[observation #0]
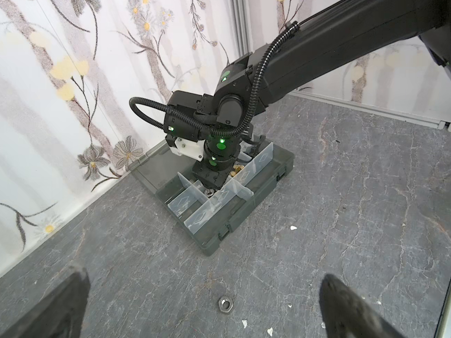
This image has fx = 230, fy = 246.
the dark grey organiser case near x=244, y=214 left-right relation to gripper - right
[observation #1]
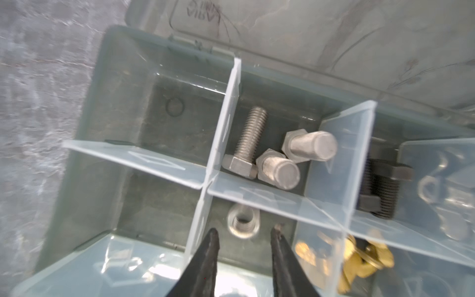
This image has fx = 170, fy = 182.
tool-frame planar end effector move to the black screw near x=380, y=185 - right 0.103 m and up 0.005 m
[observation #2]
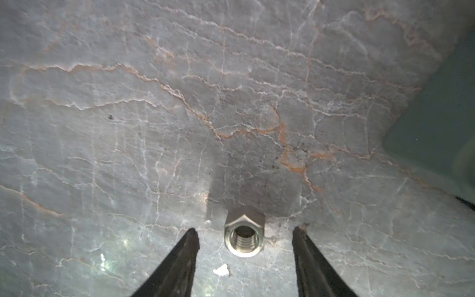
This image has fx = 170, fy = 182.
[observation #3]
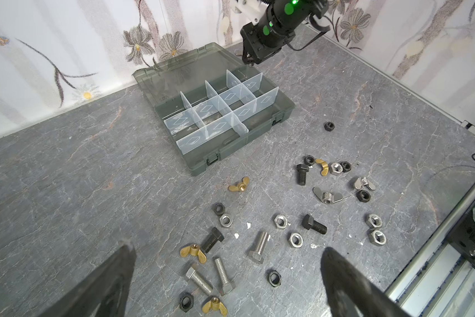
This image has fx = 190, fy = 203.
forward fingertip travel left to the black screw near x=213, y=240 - 0.172 m
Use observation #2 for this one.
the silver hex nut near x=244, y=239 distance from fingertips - 0.015 m
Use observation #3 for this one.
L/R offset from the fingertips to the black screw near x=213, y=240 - left 0.023 m
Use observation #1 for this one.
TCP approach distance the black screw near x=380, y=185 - 0.035 m
